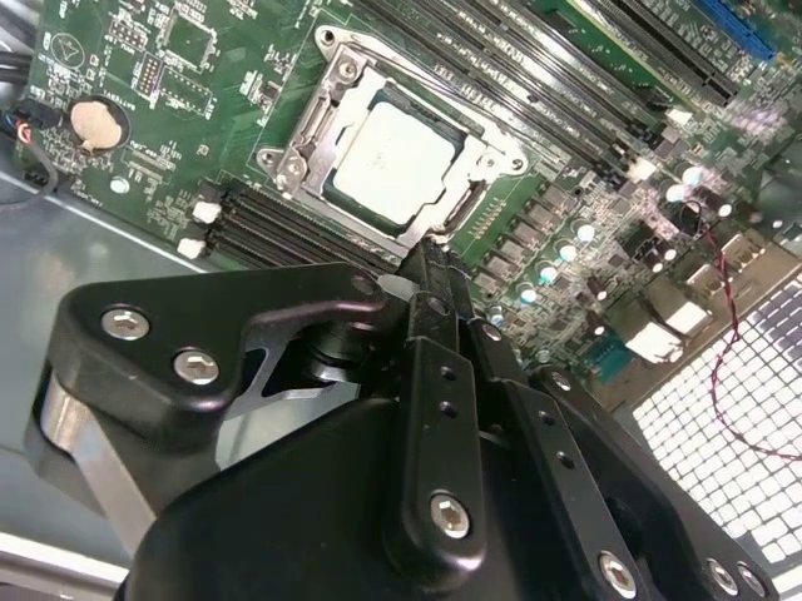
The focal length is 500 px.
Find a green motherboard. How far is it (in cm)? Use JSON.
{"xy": [628, 105], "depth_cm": 20.2}
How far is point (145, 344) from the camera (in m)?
0.068
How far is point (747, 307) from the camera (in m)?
0.217
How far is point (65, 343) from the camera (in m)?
0.065
